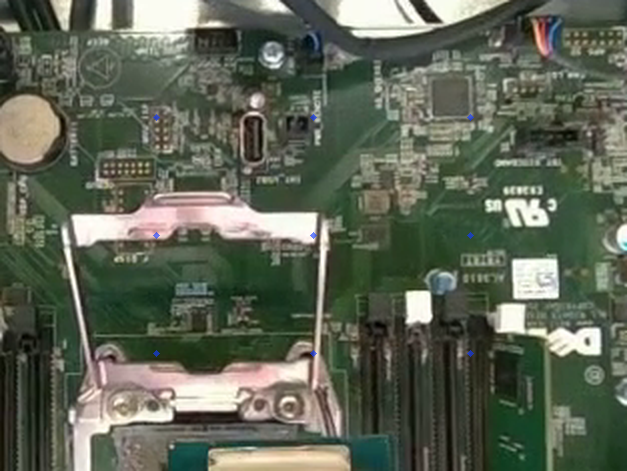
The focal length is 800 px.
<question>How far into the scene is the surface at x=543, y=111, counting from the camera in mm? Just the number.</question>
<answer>238</answer>
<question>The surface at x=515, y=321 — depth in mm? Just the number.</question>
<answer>212</answer>
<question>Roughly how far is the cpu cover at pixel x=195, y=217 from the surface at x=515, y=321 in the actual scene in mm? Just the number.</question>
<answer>91</answer>
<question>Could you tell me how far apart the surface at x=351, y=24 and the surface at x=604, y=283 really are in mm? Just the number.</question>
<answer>107</answer>
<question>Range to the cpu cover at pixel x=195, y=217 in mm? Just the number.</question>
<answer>226</answer>
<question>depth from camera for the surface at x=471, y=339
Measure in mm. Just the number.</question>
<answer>226</answer>
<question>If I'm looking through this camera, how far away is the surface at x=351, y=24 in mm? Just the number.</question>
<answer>248</answer>
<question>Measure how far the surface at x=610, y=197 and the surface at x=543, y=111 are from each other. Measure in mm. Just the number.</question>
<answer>31</answer>
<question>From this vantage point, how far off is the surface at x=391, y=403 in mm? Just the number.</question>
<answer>226</answer>
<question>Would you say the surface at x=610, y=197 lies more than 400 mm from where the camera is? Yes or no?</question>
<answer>no</answer>
